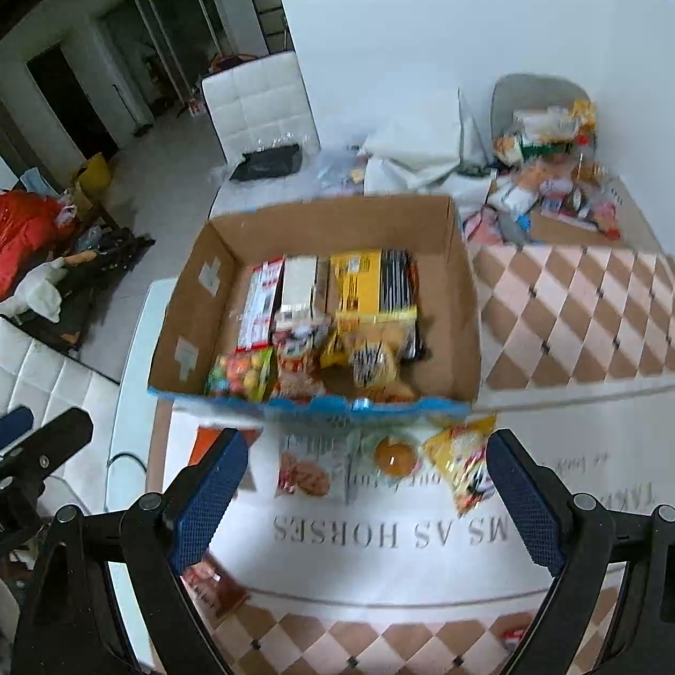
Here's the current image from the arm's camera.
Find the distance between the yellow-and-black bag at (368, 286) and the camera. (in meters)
Looks like 0.390m.

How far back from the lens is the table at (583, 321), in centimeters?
That's 38.3cm.

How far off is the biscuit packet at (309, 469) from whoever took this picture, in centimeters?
34.4cm.

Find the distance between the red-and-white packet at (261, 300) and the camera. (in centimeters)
Looks like 42.8cm.

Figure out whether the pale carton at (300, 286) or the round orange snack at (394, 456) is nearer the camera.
The round orange snack, by the look of it.

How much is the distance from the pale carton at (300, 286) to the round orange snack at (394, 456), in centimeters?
About 23.8cm, straight-line.

